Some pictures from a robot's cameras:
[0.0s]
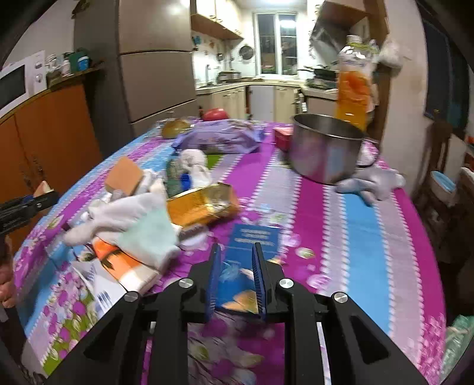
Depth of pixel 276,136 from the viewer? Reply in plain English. About 37.7 cm from the camera.
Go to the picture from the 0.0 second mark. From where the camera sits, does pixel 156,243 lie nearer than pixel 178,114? yep
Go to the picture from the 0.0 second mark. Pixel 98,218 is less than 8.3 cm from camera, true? nope
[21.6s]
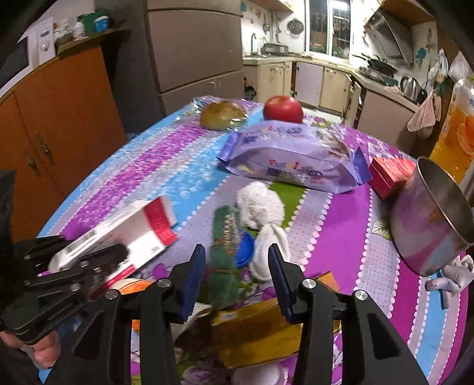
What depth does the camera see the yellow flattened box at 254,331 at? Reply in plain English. It's about 10.5 cm away.
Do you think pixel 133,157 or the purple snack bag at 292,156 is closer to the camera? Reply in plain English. The purple snack bag at 292,156.
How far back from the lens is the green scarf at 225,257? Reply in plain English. Close to 14.3 cm.
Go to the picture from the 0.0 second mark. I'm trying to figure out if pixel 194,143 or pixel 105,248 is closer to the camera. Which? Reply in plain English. It looks like pixel 105,248 is nearer.
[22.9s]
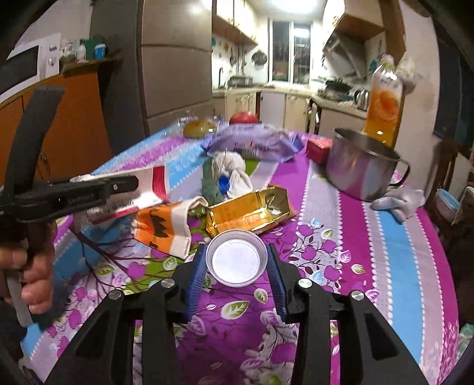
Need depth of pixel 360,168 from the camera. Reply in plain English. Looks like 23.5 cm.
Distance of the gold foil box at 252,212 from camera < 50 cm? yep
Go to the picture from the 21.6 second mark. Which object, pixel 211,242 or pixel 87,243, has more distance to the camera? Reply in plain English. Pixel 211,242, it's more distant.
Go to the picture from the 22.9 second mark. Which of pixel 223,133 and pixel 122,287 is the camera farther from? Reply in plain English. Pixel 223,133 lies farther out.
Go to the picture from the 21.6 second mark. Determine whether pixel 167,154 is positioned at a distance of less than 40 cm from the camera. yep
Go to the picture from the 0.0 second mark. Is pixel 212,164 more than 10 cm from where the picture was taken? yep
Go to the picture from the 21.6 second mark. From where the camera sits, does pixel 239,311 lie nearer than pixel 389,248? yep
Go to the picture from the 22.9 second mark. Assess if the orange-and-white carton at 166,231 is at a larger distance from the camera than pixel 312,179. nope
